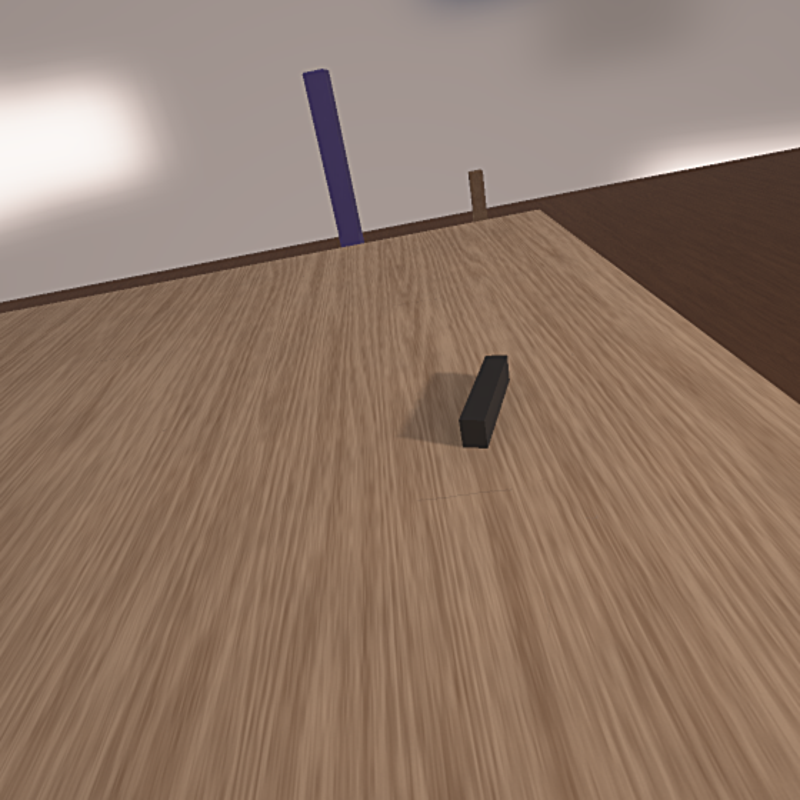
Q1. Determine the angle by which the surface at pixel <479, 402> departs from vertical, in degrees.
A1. 90

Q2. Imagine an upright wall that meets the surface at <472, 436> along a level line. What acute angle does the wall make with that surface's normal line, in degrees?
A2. 90

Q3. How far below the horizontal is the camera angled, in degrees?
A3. 29

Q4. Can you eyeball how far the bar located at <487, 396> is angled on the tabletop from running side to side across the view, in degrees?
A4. 72

